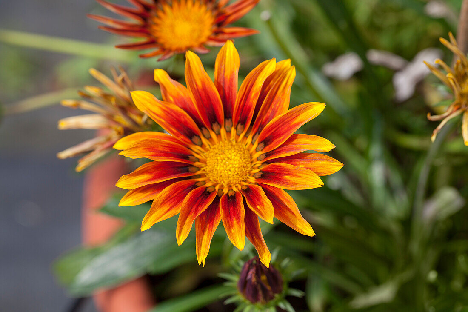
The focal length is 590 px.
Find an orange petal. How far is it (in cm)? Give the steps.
Location: (227, 77)
Edges: (227, 41), (227, 118)
Size in the image = 118 - 41 = 77 px
Real size ≈ 2.4 cm
Depth = focal length × real size / size in the image = 590 × 2.4 / 77 = 18.4 cm
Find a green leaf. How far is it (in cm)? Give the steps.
Location: (122, 261)
Edges: (69, 290), (172, 236)
Size in the image = √((172 - 69)² + (290 - 236)²) = 116 px
Real size ≈ 4.8 cm
Depth = focal length × real size / size in the image = 590 × 4.8 / 116 = 24.4 cm
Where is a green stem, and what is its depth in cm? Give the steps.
Location: (419, 216)
Edges: (419, 309), (443, 128)
Size in the image = √((443 - 419)² + (309 - 128)²) = 183 px
Real size ≈ 7.9 cm
Depth = focal length × real size / size in the image = 590 × 7.9 / 183 = 25.5 cm
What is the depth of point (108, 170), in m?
0.311
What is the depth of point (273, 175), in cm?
18.4
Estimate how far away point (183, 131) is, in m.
0.191
